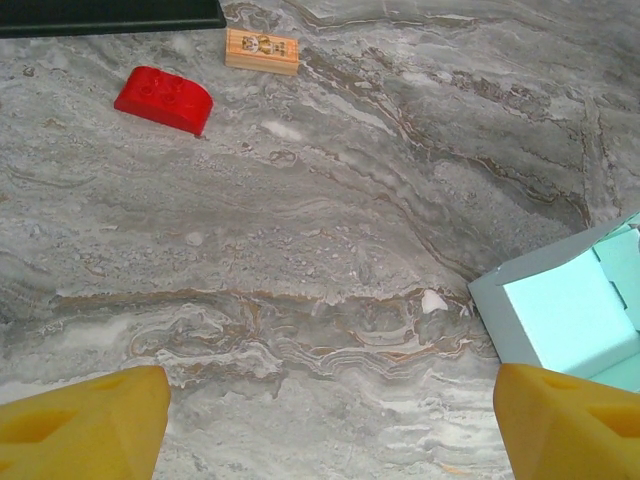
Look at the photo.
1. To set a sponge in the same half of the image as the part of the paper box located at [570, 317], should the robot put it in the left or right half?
right
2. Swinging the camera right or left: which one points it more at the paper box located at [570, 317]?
right
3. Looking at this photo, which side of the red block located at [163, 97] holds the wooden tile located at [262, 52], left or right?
right
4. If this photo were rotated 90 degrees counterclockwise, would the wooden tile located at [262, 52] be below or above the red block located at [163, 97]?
above
